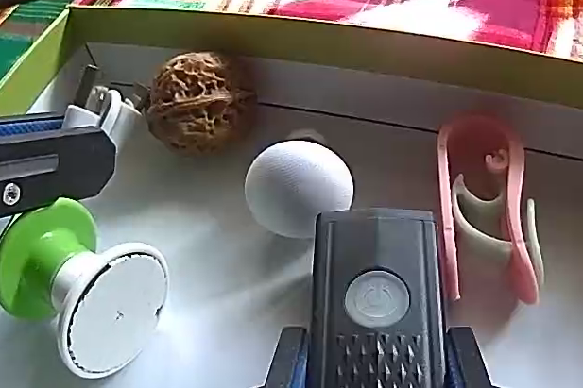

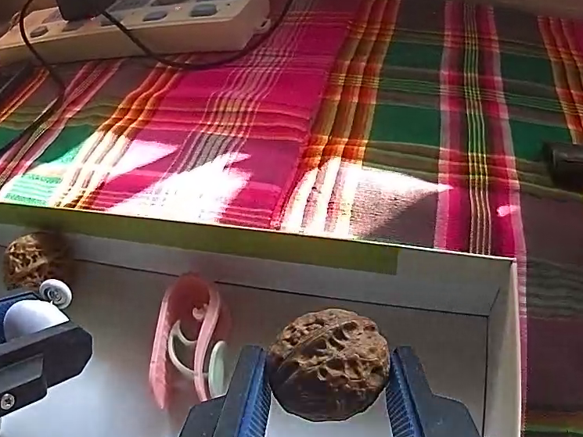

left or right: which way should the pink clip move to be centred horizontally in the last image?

right

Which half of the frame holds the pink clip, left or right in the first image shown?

right

